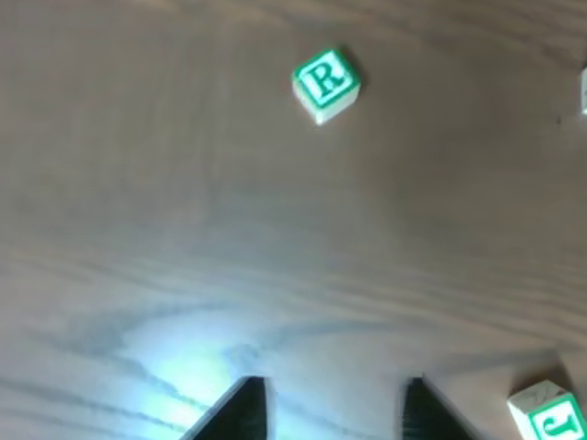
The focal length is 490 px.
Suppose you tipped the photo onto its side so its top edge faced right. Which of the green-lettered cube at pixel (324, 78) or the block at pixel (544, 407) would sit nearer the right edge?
the green-lettered cube
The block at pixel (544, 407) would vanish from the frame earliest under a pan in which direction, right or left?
left
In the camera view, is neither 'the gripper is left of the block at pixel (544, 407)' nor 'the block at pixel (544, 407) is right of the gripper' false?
yes
